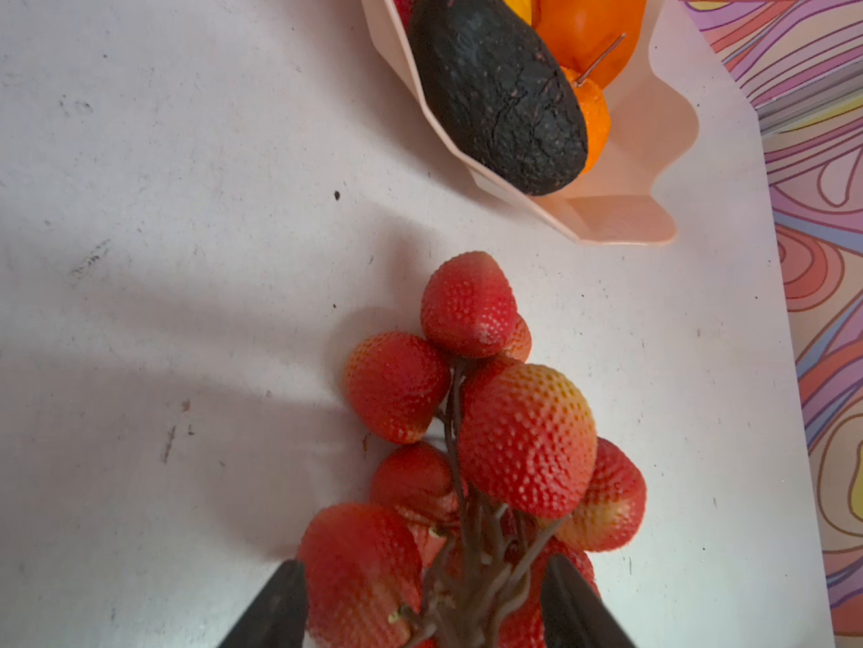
Q1. closest to cam between the strawberry-shaped fruit located at (395, 369) and the fruit bowl?
A1. the strawberry-shaped fruit

Q2. Jaw opening for the strawberry-shaped fruit located at (395, 369)?
A2. about 3.5 cm

